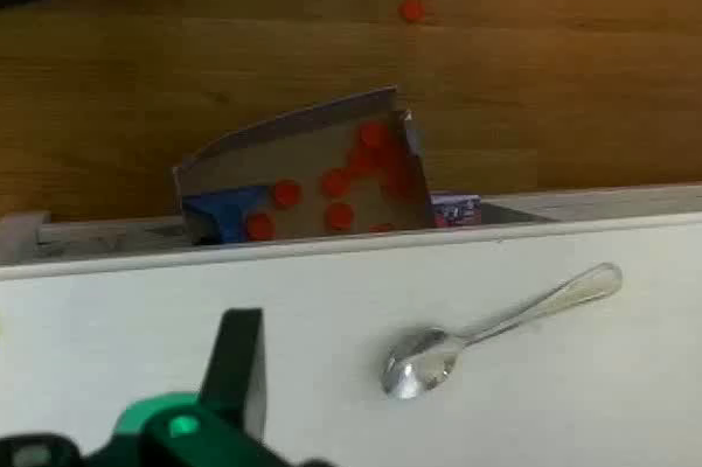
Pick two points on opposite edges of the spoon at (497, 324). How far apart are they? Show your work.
Physical span ≈ 18.6 cm
Endpoints: (382, 382), (614, 266)
Span in pixels = √((614 - 382)² + (382 - 266)²) = 259 px
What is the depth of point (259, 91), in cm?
114.0
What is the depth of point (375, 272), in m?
0.565
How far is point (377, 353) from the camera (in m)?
0.575
